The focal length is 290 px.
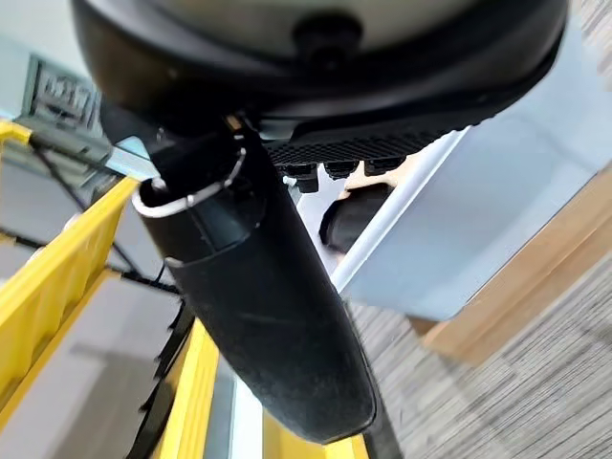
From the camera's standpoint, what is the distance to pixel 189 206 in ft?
0.184

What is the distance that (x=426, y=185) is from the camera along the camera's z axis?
0.389 meters

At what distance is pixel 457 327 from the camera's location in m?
0.607

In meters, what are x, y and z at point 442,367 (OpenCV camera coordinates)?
(0.350, 0.332, 0.745)

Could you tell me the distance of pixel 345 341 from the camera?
0.077 metres

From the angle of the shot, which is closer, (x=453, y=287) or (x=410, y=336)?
(x=453, y=287)

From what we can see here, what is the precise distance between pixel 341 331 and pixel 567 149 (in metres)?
0.518

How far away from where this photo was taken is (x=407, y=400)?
796mm

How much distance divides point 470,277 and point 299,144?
562mm

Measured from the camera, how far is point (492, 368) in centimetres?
63.9

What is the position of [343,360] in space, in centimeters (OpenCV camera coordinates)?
(1.0, 3.2, 7.7)

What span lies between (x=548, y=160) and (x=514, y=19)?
495mm

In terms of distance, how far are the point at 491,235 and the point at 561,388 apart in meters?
0.325

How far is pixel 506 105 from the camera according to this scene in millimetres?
57

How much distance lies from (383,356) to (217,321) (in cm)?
97.1

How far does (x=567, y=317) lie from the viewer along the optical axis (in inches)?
21.79

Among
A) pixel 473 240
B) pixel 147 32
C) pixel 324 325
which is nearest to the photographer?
pixel 147 32

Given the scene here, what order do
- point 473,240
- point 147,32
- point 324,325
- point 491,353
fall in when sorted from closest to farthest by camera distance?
1. point 147,32
2. point 324,325
3. point 473,240
4. point 491,353

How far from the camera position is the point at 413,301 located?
54.0 centimetres

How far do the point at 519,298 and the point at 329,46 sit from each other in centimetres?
69.7

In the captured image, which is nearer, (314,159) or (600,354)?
(314,159)

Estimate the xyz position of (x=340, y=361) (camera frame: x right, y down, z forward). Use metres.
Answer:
(0.009, 0.032, 0.076)

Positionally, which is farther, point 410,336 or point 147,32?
point 410,336
